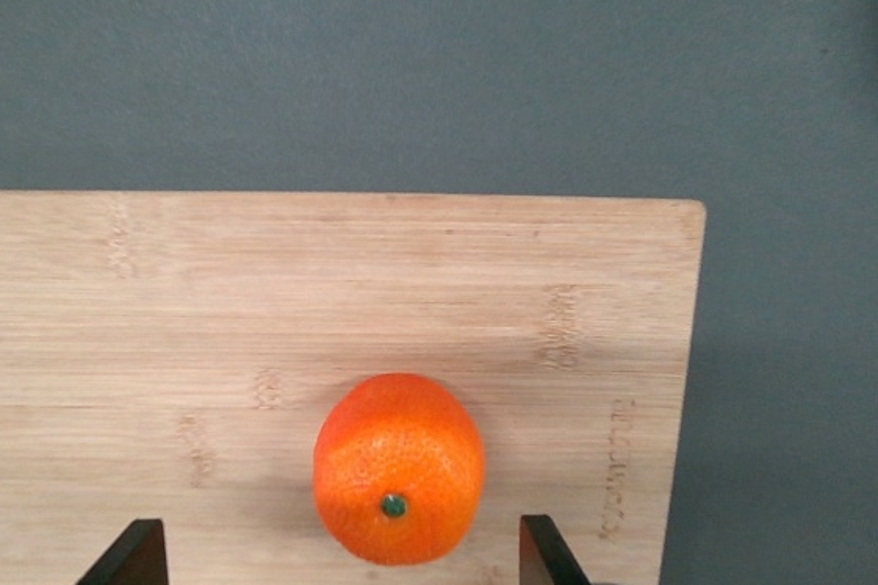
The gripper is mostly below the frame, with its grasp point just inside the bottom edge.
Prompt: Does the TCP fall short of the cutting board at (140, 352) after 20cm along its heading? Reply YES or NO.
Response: NO.

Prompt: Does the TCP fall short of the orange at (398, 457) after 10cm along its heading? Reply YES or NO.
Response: NO.

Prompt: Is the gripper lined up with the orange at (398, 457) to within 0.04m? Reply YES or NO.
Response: YES.

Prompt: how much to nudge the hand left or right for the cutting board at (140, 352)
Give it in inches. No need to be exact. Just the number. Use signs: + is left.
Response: +4

